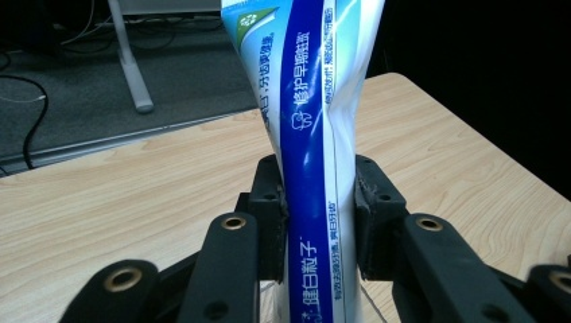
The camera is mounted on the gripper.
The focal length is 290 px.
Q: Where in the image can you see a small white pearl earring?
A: There isn't a small white pearl earring in this view.
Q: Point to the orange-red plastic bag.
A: I can't spot any orange-red plastic bag.
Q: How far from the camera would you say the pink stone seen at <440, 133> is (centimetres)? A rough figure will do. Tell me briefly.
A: I can't answer that: there isn't a pink stone in the photo.
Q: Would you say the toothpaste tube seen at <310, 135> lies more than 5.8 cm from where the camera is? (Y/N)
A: Y
